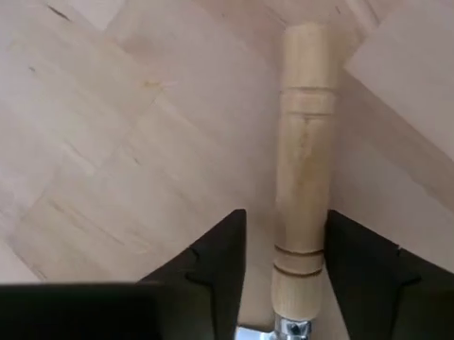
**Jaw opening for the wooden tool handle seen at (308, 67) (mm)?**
16 millimetres

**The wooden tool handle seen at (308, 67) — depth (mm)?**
90 millimetres

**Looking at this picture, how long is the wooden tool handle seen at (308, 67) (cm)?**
9.1 centimetres

